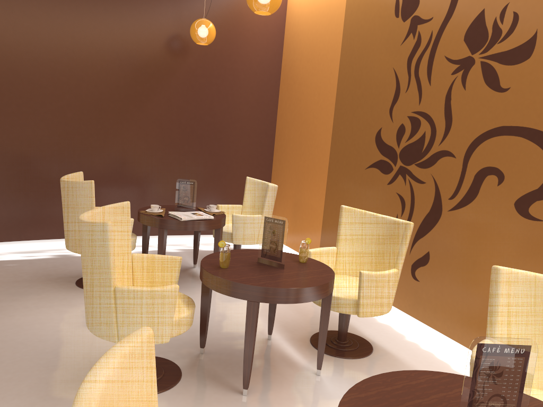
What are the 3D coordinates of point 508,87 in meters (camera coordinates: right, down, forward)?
(1.62, -0.79, 3.22)

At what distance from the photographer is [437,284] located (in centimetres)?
377

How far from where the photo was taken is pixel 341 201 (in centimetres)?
506

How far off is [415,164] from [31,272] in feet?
12.3

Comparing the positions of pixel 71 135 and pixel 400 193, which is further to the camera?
pixel 71 135

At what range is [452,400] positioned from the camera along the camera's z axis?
1608 mm

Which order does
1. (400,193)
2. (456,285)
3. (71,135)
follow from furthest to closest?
(71,135) → (400,193) → (456,285)

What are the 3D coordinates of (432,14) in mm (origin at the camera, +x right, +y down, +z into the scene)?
(1335, -1563, 3888)

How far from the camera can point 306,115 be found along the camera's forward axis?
5823 millimetres

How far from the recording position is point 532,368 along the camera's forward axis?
4.43 ft

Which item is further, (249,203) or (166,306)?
(249,203)

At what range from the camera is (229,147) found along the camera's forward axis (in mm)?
6398

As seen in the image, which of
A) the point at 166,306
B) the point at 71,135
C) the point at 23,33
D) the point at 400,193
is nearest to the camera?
the point at 166,306

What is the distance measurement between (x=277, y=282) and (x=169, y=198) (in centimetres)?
370

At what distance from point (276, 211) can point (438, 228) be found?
120 inches

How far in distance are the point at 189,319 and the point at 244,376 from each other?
0.46 m

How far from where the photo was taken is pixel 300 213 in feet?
19.4

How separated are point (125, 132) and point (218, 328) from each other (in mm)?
3085

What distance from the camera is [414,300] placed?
13.1 ft

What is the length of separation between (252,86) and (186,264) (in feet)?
8.58

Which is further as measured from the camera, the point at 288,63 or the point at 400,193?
the point at 288,63

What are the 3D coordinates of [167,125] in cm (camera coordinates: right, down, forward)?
(-132, -99, 597)

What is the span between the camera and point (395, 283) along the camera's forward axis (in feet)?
10.9
